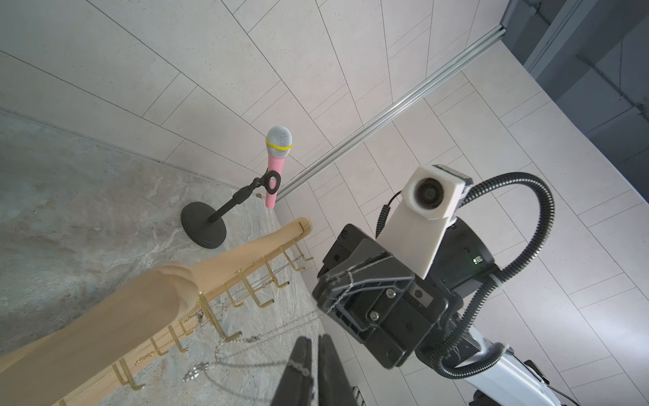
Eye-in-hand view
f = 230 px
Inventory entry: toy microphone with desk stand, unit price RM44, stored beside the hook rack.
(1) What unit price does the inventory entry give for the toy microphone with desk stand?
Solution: The unit price given is RM44.
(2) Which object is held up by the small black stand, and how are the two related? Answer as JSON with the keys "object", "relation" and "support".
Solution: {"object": "microphone", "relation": "on", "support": "black stand"}
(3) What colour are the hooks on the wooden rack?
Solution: The hooks are gold.
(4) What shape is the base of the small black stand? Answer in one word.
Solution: Round
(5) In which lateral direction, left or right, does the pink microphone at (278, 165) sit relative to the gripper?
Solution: left
